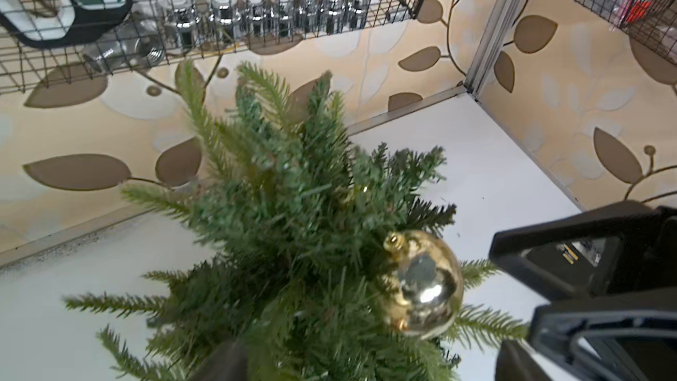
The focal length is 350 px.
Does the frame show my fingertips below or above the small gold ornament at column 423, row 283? In the frame, the fingertips are below the small gold ornament at column 423, row 283.
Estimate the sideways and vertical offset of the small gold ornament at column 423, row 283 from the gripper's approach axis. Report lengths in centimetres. Move 2.8 centimetres right and 5.2 centimetres down.
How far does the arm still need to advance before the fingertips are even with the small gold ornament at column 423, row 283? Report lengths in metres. I'd say 0.079 metres.
